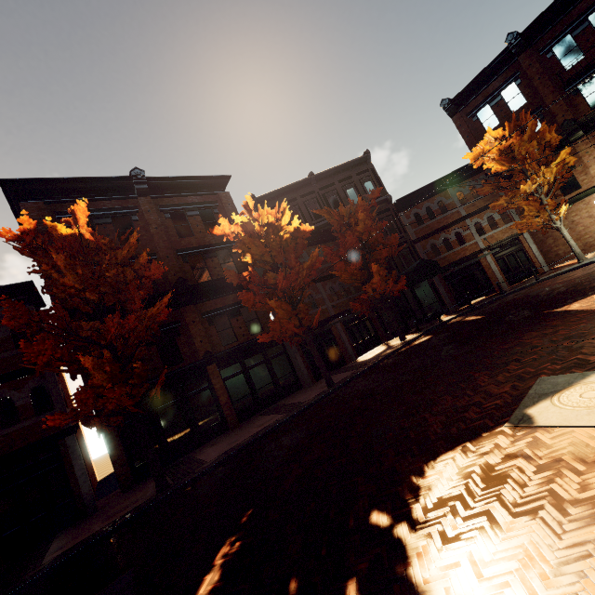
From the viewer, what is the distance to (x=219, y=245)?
18781 mm

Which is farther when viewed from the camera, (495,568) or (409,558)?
(409,558)

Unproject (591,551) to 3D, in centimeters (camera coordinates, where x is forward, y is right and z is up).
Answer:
(274, 271, -234)

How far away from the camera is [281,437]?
1073 cm

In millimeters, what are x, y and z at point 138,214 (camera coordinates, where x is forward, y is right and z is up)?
(16953, -9033, 4742)

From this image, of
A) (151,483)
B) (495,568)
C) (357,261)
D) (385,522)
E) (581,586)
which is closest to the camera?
(581,586)

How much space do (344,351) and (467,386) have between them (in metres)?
12.5

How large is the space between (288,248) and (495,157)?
15.1m

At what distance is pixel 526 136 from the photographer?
17953mm

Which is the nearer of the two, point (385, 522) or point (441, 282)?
point (385, 522)

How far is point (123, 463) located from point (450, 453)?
1322cm

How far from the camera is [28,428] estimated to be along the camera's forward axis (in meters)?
11.3

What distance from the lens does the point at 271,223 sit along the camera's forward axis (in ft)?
48.1

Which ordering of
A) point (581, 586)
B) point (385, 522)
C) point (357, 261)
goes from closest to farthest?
point (581, 586)
point (385, 522)
point (357, 261)

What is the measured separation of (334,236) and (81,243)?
55.7ft

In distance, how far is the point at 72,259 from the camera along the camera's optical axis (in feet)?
31.3

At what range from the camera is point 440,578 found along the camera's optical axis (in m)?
3.12

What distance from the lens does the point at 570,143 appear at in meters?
19.6

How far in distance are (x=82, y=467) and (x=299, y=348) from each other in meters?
11.5

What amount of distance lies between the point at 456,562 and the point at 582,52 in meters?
26.6

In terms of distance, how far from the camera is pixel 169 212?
18.1m

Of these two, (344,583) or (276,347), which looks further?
(276,347)

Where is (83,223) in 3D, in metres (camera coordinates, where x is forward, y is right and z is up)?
(9.30, -6.70, 2.31)
